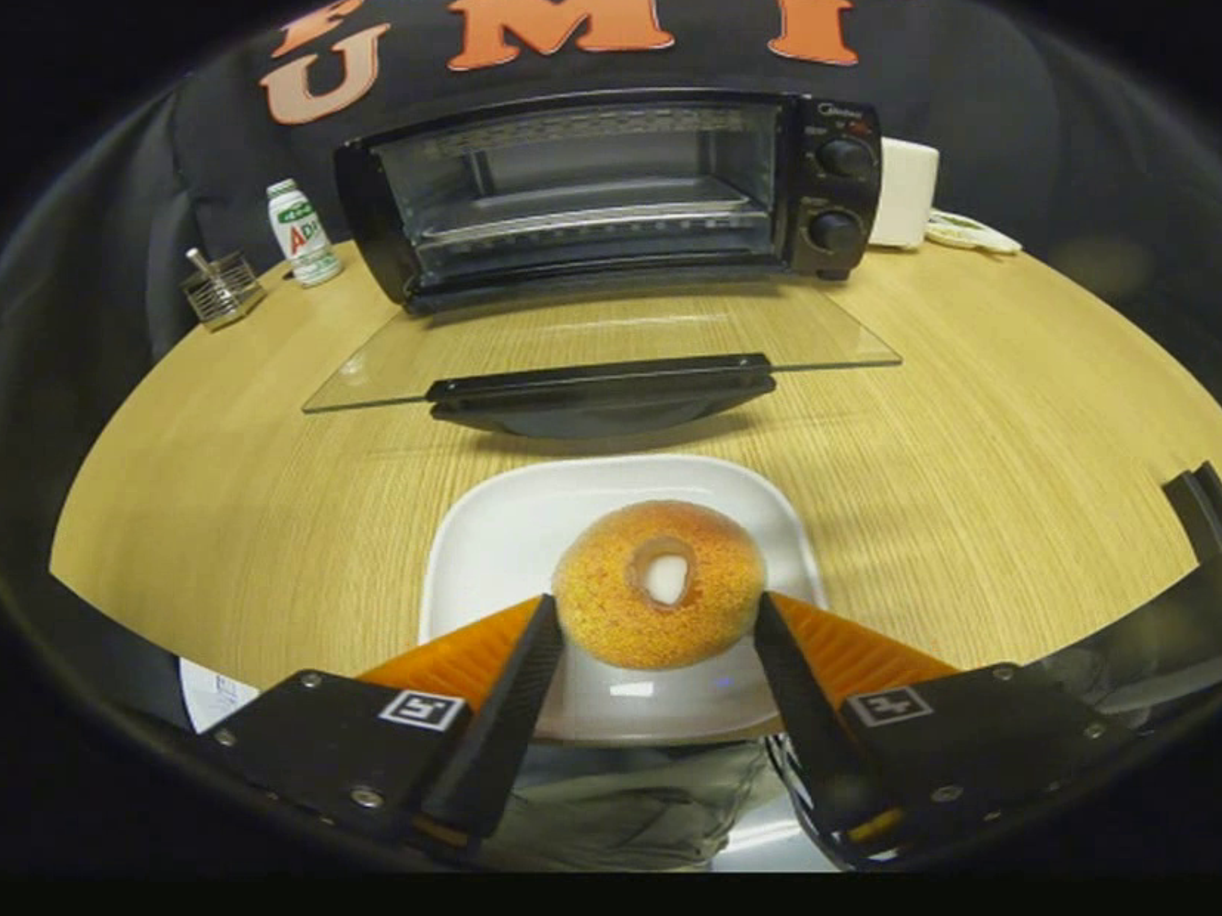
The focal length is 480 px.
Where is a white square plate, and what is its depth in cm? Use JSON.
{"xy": [498, 539], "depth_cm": 18.7}
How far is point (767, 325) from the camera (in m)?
0.30
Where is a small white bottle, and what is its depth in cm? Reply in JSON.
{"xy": [303, 232], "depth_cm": 42.1}
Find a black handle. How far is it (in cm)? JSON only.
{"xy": [602, 390], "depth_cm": 19.1}
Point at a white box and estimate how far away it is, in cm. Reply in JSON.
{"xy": [905, 192], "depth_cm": 36.4}
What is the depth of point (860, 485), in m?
0.20
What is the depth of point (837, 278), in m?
0.36
